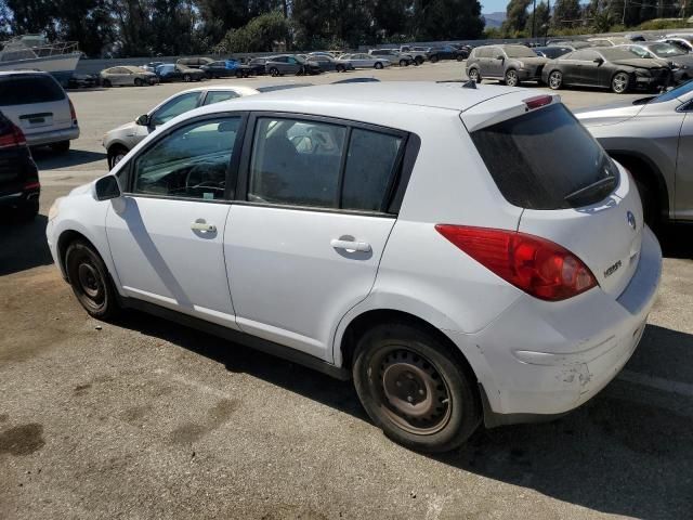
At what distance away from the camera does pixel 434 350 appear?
8.98 feet

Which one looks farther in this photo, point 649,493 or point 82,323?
point 82,323

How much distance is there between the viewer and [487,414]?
2.71m

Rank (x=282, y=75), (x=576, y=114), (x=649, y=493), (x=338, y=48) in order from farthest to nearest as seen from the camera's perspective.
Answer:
1. (x=338, y=48)
2. (x=282, y=75)
3. (x=576, y=114)
4. (x=649, y=493)

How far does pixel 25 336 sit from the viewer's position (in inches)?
179

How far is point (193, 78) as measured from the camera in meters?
48.7

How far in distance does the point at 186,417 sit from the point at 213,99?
560 centimetres

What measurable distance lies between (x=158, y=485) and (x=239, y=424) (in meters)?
0.57

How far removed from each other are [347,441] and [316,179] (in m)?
1.33

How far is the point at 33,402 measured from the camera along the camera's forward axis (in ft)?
12.0

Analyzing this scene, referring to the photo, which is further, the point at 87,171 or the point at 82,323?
the point at 87,171

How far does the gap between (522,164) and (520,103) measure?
1.39 ft

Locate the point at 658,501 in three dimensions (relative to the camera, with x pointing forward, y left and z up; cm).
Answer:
(261, -131, -101)

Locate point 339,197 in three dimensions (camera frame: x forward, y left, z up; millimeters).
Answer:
(2996, 34, 300)

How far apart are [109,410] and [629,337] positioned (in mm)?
2761

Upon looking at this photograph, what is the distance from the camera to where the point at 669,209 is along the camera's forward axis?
5297 millimetres

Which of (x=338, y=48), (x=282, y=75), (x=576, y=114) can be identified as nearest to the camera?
(x=576, y=114)

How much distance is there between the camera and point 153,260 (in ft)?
12.6

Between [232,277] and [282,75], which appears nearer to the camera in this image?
[232,277]

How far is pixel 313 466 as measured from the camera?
2.96 metres

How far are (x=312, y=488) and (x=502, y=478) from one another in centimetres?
87

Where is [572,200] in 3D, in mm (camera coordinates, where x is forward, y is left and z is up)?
(2748, -998, 261)

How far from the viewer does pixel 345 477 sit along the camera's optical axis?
2877 millimetres
